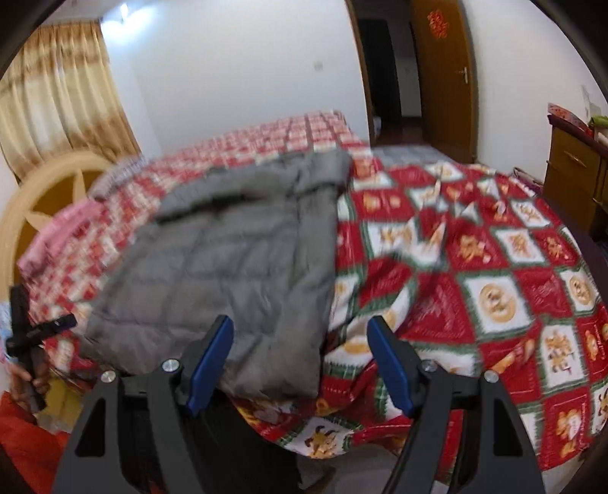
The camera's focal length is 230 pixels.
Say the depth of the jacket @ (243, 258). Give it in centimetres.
Relative to the camera, the jacket @ (243, 258) sits at a depth of 28.3 cm.
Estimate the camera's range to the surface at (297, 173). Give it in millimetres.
The surface at (297, 173) has a depth from the camera of 392 mm.
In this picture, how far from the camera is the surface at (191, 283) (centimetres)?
The z-distance from the camera to the surface at (191, 283) is 26.9 cm.
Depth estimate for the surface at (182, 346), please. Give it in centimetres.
The surface at (182, 346) lies at roughly 20.7 cm from the camera.
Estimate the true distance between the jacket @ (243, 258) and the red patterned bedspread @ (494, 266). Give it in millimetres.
The estimated distance from the red patterned bedspread @ (494, 266) to the jacket @ (243, 258) is 310 mm.
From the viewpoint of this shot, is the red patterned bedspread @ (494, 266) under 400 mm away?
yes
